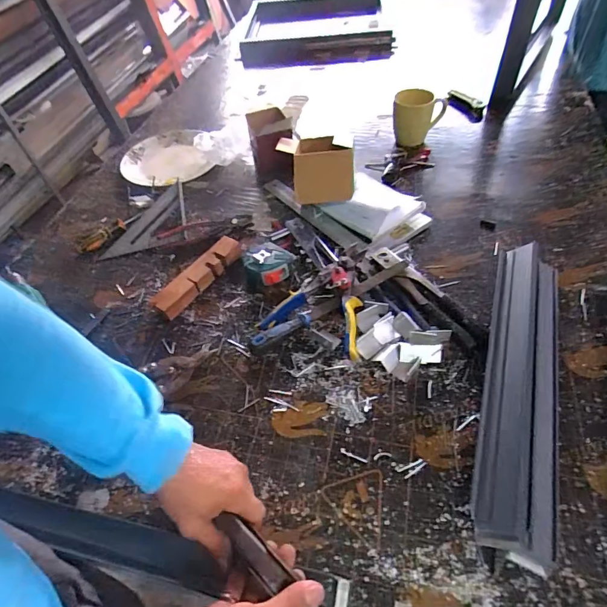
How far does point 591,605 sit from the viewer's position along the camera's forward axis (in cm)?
41.9

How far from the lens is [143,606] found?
43.8 cm

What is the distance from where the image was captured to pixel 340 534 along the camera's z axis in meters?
0.48

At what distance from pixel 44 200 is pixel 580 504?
1.95m

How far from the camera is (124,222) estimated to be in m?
0.89

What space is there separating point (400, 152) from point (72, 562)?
3.160 feet

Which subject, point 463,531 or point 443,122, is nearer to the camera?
point 463,531

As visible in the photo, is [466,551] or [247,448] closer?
[466,551]

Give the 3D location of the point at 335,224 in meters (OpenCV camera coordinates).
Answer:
(0.064, -0.160, 0.833)

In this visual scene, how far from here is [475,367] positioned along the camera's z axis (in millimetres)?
596

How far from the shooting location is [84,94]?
65.23 inches

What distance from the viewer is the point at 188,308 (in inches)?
29.02

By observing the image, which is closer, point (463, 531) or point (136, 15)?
point (463, 531)

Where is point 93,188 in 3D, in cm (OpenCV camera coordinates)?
(-52.6, -28.8, 102.8)

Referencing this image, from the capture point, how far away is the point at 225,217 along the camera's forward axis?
2.846 feet

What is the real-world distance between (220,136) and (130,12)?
4.742ft

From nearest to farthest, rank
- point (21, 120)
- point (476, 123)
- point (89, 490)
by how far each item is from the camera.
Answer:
point (89, 490) < point (476, 123) < point (21, 120)

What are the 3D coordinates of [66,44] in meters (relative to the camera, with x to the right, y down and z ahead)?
(-0.879, -0.957, 1.521)

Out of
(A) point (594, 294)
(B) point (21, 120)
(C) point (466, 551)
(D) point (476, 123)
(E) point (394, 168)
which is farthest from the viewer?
(B) point (21, 120)

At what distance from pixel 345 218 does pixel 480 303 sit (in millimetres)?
306

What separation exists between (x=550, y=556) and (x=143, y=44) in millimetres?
2494

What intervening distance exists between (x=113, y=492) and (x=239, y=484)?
0.20 m

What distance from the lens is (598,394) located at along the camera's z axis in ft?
1.84
